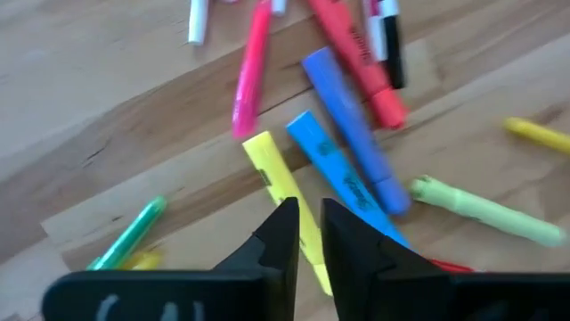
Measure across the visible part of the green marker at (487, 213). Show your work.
Real span ≈ 1.6 cm
Edges: (484, 222), (492, 201)
Span in the image = √((492 − 484)² + (222 − 201)²) = 22 px
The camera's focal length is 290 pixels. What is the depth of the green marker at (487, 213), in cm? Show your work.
Depth = focal length × real span ÷ span in the image = 290 × 1.6 ÷ 22 = 21.1 cm
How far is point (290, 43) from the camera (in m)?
0.189
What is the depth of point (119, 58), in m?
0.177
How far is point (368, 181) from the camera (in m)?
0.201
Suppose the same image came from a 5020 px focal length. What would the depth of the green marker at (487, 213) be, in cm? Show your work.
Depth = focal length × real span ÷ span in the image = 5020 × 1.6 ÷ 22 = 365.1 cm
